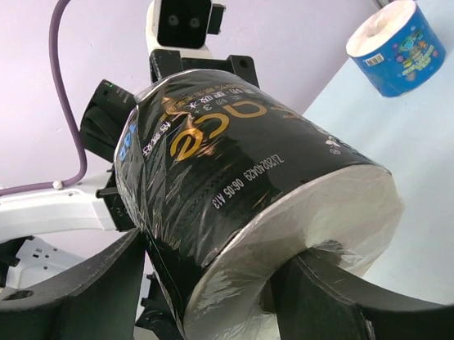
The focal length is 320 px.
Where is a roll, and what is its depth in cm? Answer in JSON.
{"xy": [395, 48], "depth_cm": 46.8}
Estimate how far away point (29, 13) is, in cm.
60.4
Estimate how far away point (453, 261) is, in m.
0.33
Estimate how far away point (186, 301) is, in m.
0.10
